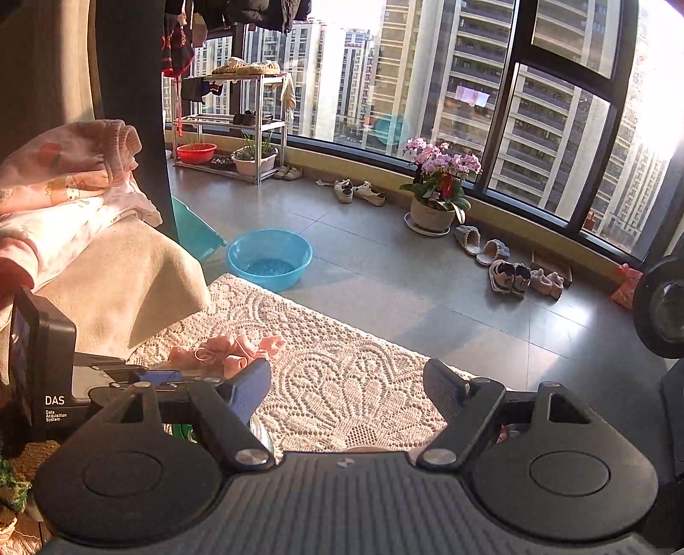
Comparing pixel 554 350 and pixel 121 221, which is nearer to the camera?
pixel 121 221

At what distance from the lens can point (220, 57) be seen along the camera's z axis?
197.1 cm

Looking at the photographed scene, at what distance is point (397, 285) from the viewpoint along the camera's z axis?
133.0cm

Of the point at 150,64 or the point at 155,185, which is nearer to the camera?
the point at 150,64

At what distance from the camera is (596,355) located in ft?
3.618

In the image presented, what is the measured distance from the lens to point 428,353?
1057 millimetres

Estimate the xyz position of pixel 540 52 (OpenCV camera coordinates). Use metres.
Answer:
(1.037, -1.257, 1.108)

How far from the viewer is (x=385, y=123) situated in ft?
6.217

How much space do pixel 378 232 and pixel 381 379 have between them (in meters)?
1.368

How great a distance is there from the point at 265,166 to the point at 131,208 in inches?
73.32

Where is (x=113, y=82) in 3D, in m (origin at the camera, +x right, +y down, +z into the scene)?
(-0.516, -0.461, 0.457)

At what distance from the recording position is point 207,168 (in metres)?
2.122

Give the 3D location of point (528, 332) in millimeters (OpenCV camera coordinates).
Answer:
(771, 185, 1184)

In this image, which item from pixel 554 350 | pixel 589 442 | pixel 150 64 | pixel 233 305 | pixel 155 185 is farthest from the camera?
pixel 554 350

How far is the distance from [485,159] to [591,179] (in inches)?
26.44

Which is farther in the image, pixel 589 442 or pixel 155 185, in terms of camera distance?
pixel 155 185

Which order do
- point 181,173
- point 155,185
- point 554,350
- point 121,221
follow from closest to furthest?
point 121,221 → point 155,185 → point 554,350 → point 181,173

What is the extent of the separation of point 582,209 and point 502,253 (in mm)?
660

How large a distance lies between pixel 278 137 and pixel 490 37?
1.570m

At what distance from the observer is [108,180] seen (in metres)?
0.267

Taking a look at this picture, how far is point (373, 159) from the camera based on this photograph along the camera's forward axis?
76.02 inches

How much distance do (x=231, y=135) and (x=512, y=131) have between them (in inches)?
80.64

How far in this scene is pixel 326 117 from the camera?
203.0 cm
